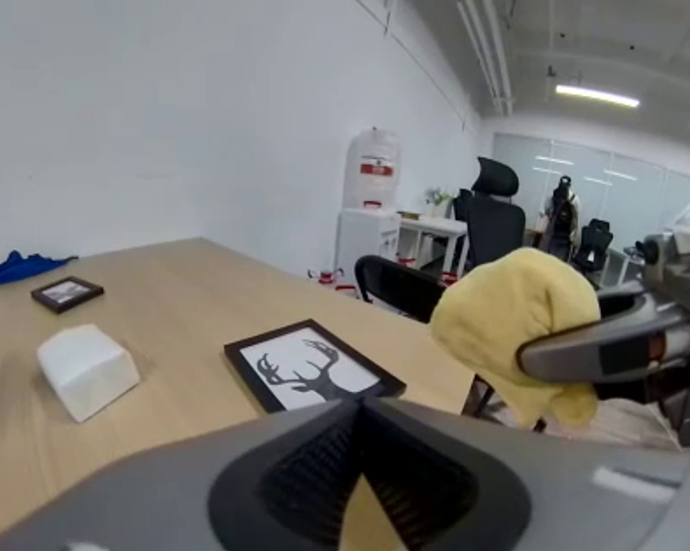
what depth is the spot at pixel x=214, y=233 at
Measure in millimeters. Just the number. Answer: 979
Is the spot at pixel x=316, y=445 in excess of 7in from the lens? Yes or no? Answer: no
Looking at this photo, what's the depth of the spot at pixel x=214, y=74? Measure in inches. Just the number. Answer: 30.1
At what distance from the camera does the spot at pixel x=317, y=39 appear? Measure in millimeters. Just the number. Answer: 1043
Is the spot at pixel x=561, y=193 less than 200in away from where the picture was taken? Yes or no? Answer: yes
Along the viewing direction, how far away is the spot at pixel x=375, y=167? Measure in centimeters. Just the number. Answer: 140.3
